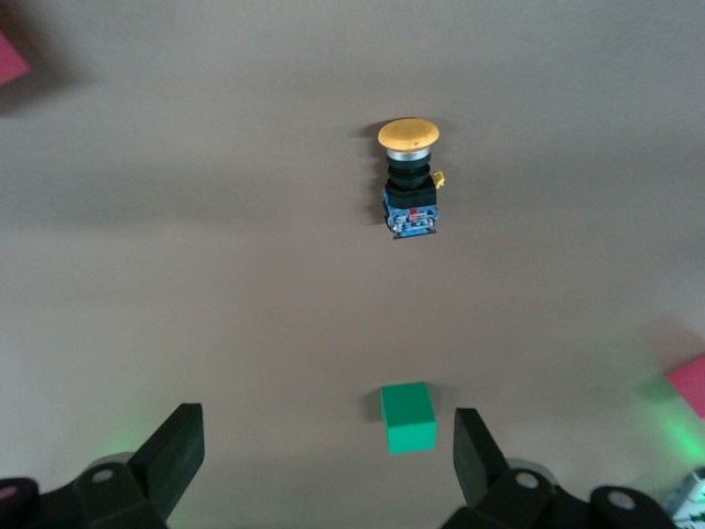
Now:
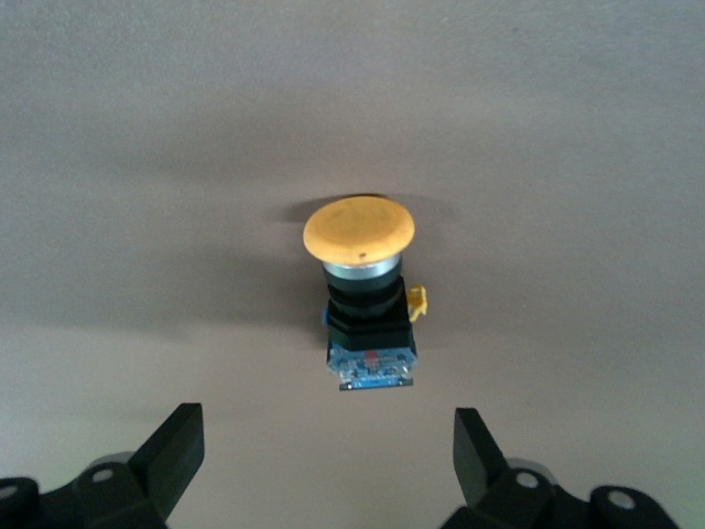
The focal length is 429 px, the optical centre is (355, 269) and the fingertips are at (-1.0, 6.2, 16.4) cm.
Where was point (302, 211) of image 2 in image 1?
[370, 130]
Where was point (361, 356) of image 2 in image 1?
[408, 212]
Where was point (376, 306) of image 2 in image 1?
[418, 178]
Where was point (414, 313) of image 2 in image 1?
[437, 184]
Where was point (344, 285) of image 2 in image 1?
[401, 165]
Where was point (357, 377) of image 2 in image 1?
[405, 228]
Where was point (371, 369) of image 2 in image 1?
[413, 222]
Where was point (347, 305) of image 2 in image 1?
[401, 179]
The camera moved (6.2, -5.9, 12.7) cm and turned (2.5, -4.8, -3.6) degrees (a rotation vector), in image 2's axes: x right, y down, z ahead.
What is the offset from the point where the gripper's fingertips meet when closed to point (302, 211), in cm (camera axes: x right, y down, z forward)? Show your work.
Match in image 1: (370, 130)
Lens distortion: small
Without the rotation = (370, 130) rotated by (-2.5, 4.8, 3.6) degrees = (414, 152)
Disparity in x = 414 - 302 = 112 px
Pixels from centre = 414 - 355 = 59 px
Depth = (focal length × move right - pixels from centre × move ahead) / disparity = (429 × 6.2 - 59 × 12.7) / 112 = (2659.8 - 749.3) / 112 = 1910.5 / 112 = 17.1 cm
Right of the camera = (x - centre x) × depth / focal length = (302 - 355) × 17.1 / 429 = -2.1 cm
Down from the camera = (y - centre y) × depth / focal length = (211 - 269) × 17.1 / 429 = -2.3 cm
From the fingertips = (right, down, depth) - fingertips = (-2.1, -2.3, 17.1) - (-1.0, 6.2, 16.4) = (-1.1, -8.5, 0.7) cm
Between the fingers? no
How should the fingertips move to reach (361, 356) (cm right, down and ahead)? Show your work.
Match in image 1: (408, 212)
Lens distortion: small
Without the rotation = (408, 212) rotated by (-2.5, 4.8, 3.6) degrees = (448, 235)
Disparity in y = 235 - 356 = -121 px
Pixels from centre = 235 - 269 = -34 px
Depth = (focal length × move down - pixels from centre × move ahead) / disparity = (429 × (-5.9) - (-34) × 12.7) / (-121) = (-2531.1 - (-431.8)) / (-121) = -2099.3 / (-121) = 17.3 cm
Right of the camera = (x - centre x) × depth / focal length = (361 - 355) × 17.3 / 429 = 0.2 cm
Down from the camera = (y - centre y) × depth / focal length = (356 - 269) × 17.3 / 429 = 3.5 cm
From the fingertips = (right, down, depth) - fingertips = (0.2, 3.5, 17.3) - (-1.0, 6.2, 16.4) = (1.2, -2.7, 0.9) cm
Between the fingers? no
